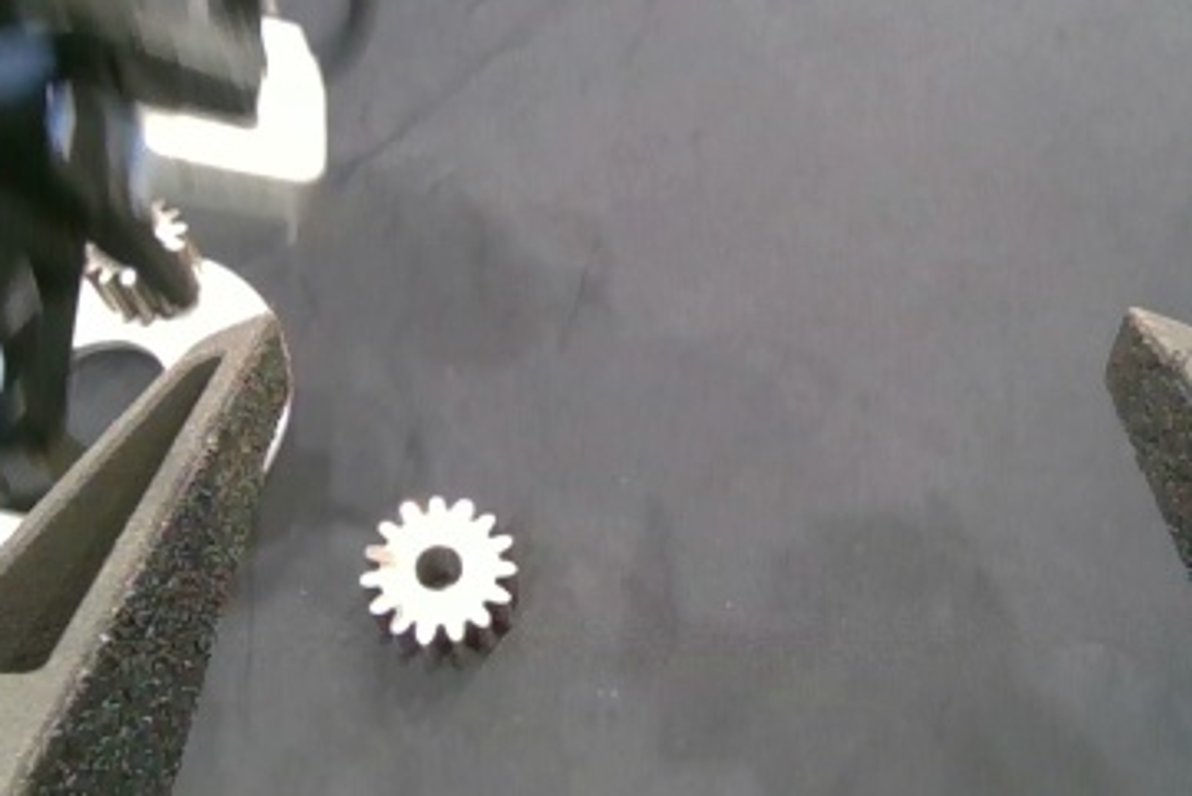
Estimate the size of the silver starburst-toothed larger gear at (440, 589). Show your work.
Real size ≈ 4.9 cm
Opposite edges: (440, 500), (440, 649)
Apparent size = 649 - 500 = 149 px
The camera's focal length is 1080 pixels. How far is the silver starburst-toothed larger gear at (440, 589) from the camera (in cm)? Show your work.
Depth = focal length * real size / apparent size = 1080 * 4.9 / 149 = 35.5 cm
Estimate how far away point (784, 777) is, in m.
0.354
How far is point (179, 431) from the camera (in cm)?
10.6
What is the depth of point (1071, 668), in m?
0.376
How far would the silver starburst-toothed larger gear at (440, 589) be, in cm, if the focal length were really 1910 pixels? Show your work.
Depth = focal length * real size / apparent size = 1910 * 4.9 / 149 = 62.8 cm
